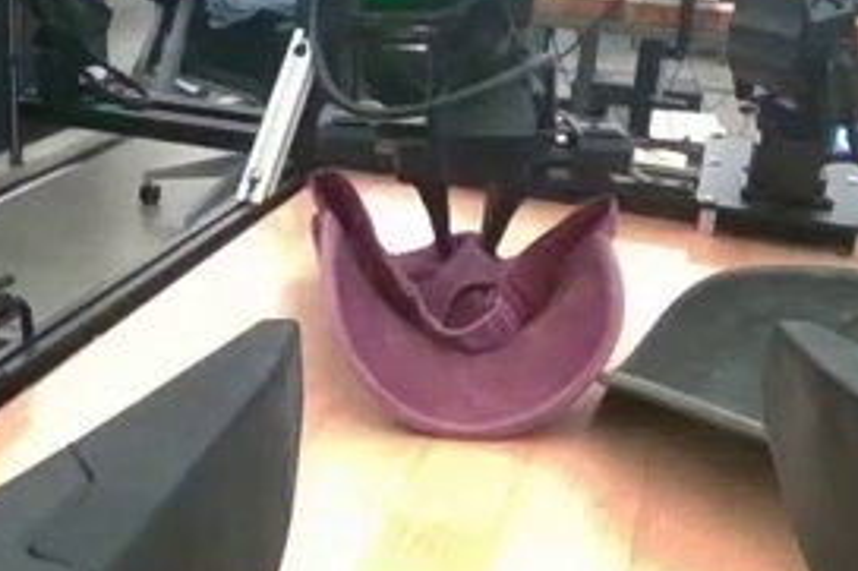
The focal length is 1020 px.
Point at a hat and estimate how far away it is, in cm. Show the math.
Position in the image: (465, 351)
Edge pixels: (330, 298), (619, 328)
Size in the image = √((619 - 330)² + (328 - 298)²) = 291 px
Physical size ≈ 13.9 cm
Depth = focal length · physical size / size in the image = 1020 · 13.9 / 291 = 48.7 cm
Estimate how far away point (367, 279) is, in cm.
50.3
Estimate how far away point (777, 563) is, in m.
0.398
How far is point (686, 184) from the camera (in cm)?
76.4
